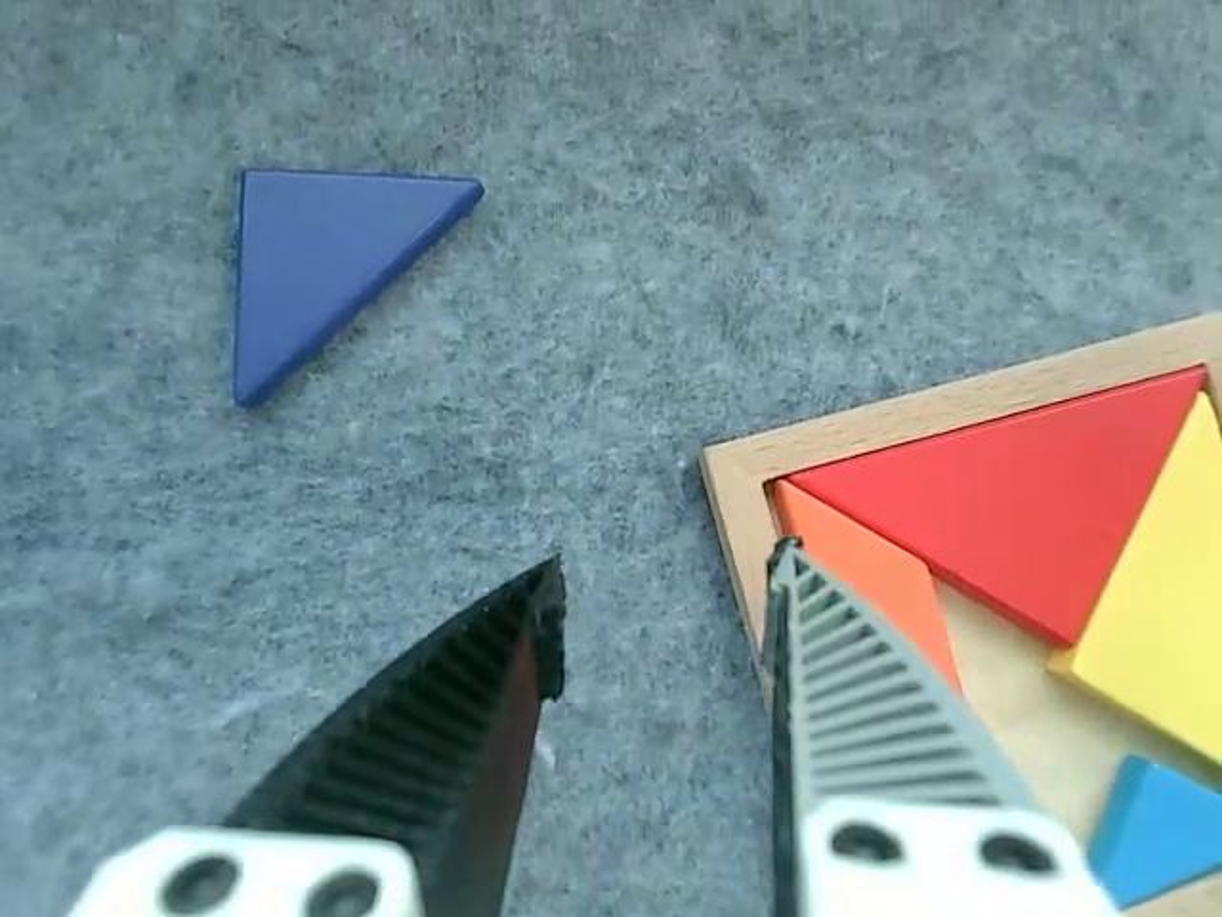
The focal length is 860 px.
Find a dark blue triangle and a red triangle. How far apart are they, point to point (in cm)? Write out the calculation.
Dark blue triangle: pixel (329, 237), depth ≈ 17.2 cm
Red triangle: pixel (1020, 507), depth ≈ 17.9 cm
Offset in the image plane ≈ 15.1 cm
Depth offset = 17.9 - 17.2 = 0.7 cm
Straight-line distance = √(offset in the image plane² + depth offset²) = √(15.1² + 0.7²) = 15.1 cm
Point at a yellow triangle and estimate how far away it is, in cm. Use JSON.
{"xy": [1148, 654], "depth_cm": 17.9}
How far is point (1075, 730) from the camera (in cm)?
18.3
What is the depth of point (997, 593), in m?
0.177
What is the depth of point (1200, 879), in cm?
17.6
